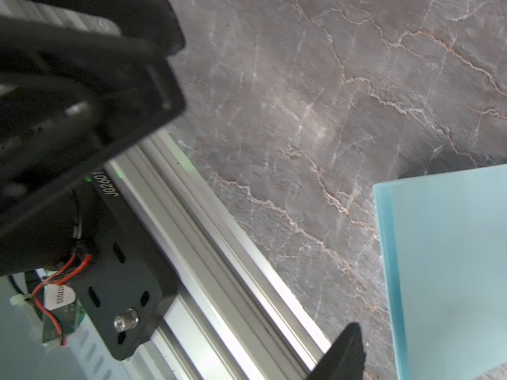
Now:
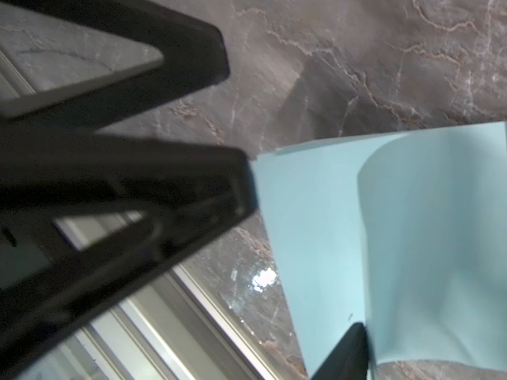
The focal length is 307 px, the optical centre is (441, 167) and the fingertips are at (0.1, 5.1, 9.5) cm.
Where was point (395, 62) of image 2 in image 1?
[474, 121]
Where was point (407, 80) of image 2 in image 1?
[483, 134]
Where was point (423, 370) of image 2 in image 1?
[488, 376]
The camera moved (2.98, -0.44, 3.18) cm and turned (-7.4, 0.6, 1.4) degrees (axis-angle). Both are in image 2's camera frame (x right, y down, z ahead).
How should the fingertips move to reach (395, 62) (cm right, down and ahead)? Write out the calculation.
In image 1: (474, 121)
Lens distortion: small
Corrected for the turn = (474, 121) rotated by (7.4, -0.6, -1.4) degrees = (470, 79)
Parallax in x = 470 - 395 = 75 px
Pixels from centre = 470 - 441 = 29 px
Depth = (focal length × move right - pixels from centre × move ahead) / parallax = (307 × 2.98 - 29 × 3.18) / 75 = (914.86 - 92.22) / 75 = 822.64 / 75 = 11.0 cm
Right of the camera ≈ -1.7 cm
Down from the camera ≈ -3.5 cm
From the fingertips = (right, down, depth) - fingertips = (-1.7, -3.5, 11.0) - (0.1, 5.1, 9.5) = (-1.8, -8.6, 1.5) cm
Is that point where the fingertips would close? no
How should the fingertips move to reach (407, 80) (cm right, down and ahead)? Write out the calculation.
In image 1: (483, 134)
Lens distortion: small
Corrected for the turn = (483, 134) rotated by (7.4, -0.6, -1.4) degrees = (479, 92)
Parallax in x = 479 - 407 = 72 px
Pixels from centre = 479 - 441 = 38 px
Depth = (focal length × move right - pixels from centre × move ahead) / parallax = (307 × 2.98 - 38 × 3.18) / 72 = (914.86 - 120.84) / 72 = 794.02 / 72 = 11.0 cm
Right of the camera ≈ -1.2 cm
Down from the camera ≈ -2.9 cm
From the fingertips = (right, down, depth) - fingertips = (-1.2, -2.9, 11.0) - (0.1, 5.1, 9.5) = (-1.3, -8.0, 1.5) cm
Is that point where the fingertips would close? no
